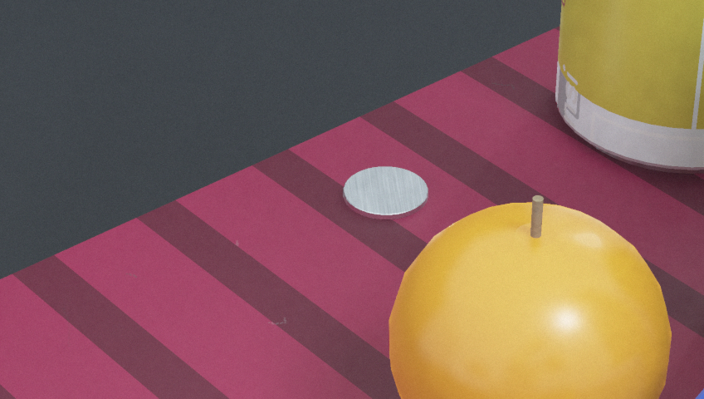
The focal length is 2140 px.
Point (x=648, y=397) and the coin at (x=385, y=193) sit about 13.9 centimeters from each other.
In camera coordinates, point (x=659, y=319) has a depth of 49.0 centimeters.
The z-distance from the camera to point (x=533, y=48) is 67.6 centimeters.
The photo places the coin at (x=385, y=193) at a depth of 60.6 centimeters.
